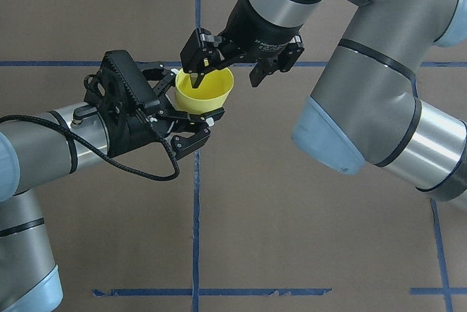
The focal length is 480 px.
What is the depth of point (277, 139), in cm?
85.1
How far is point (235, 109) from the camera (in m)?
0.866
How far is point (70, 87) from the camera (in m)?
0.878
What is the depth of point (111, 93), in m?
0.528
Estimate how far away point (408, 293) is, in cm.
75.7
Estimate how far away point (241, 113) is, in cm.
86.3
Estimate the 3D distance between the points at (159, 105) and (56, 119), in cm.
14.1
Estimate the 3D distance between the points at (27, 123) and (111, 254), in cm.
34.1
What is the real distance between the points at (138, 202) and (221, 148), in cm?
16.9
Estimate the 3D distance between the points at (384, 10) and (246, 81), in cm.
47.2
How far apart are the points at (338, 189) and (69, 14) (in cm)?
59.7
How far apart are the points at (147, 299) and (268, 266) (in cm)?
19.8
